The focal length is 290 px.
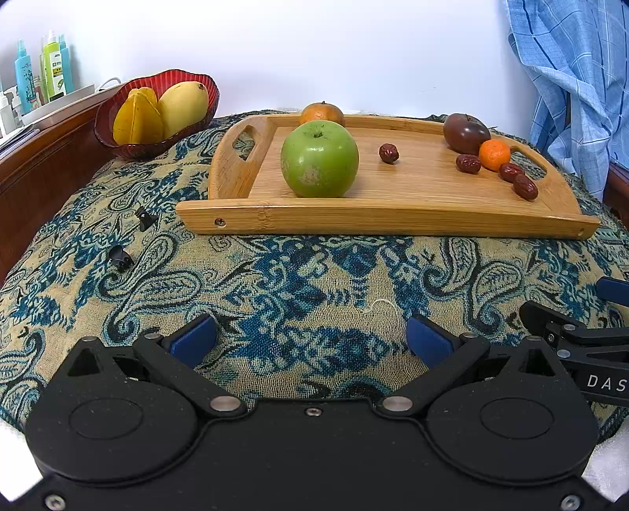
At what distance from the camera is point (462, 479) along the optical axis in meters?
0.04

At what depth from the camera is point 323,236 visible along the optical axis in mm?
201

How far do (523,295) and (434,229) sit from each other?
80 mm

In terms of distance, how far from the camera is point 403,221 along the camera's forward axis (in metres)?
0.19

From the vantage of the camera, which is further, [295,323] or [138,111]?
[138,111]

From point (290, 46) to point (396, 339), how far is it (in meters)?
0.60

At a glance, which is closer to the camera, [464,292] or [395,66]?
[464,292]

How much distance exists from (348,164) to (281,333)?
0.12 metres

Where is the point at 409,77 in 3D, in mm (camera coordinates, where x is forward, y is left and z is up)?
(550, -217, 380)

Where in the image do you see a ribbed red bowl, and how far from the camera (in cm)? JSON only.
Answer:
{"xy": [137, 151], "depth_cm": 34.3}

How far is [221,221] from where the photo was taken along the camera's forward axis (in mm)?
196

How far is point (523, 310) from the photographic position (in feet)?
0.46

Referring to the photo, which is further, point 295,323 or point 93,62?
point 93,62

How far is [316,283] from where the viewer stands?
171 millimetres

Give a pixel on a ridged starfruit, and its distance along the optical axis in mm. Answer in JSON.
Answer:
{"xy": [138, 118], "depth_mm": 310}

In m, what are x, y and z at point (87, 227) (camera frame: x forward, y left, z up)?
(0.222, 0.218, 0.020)

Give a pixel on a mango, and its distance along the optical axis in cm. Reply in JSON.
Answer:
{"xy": [182, 105], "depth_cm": 34.5}

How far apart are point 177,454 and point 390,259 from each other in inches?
6.48

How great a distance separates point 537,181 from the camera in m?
0.25

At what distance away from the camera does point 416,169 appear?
10.81 inches
